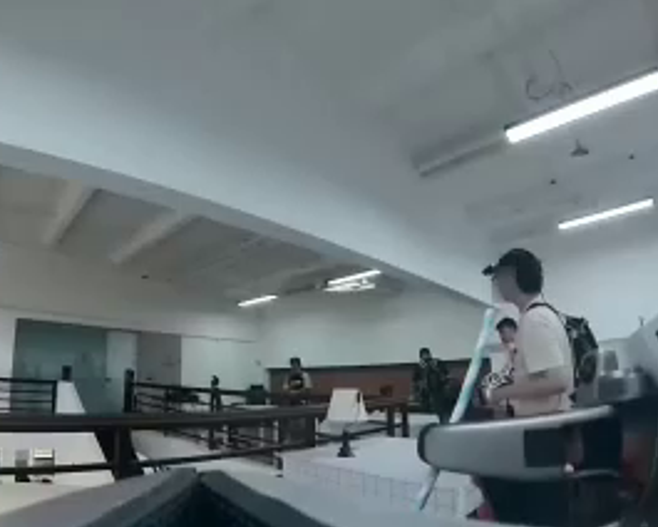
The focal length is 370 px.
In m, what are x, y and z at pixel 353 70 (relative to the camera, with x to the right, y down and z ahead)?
(0.289, -1.718, 3.316)

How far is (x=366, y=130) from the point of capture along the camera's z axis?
12.802ft

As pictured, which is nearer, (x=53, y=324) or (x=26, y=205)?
(x=26, y=205)

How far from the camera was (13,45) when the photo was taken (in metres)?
1.295

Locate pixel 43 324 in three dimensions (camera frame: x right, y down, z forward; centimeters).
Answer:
(-538.8, 114.1, 568.9)

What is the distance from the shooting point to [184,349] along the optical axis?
714.7 centimetres

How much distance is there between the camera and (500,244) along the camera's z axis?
7.087m

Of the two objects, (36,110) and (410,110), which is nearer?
(36,110)

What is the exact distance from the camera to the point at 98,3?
5.801ft

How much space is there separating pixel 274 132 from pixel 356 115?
1389 millimetres

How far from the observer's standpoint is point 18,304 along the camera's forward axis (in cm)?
514.4

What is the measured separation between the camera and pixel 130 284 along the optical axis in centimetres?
712.1

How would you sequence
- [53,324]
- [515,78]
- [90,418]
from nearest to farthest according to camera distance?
[90,418] < [515,78] < [53,324]

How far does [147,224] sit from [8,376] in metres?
3.908

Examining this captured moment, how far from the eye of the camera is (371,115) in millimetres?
3907

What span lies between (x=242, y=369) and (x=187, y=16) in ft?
21.475

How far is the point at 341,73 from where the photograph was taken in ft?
10.887

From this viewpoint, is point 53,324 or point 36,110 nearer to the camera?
point 36,110

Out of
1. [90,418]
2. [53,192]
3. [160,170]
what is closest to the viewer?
[90,418]

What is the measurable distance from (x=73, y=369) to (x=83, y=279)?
1880 mm

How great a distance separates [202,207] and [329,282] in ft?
17.156

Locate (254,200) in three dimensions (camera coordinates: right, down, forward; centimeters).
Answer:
(-45.5, -40.6, 233.6)

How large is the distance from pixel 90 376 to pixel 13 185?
431.0cm
